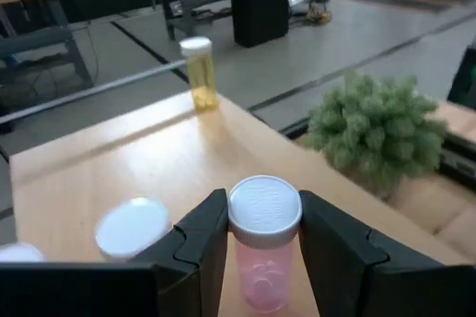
To grasp the yellow bottle, the gripper must open about 23mm.
The longest visible dimension of the yellow bottle is 66mm.
From the lens, the yellow bottle is about 265mm away.
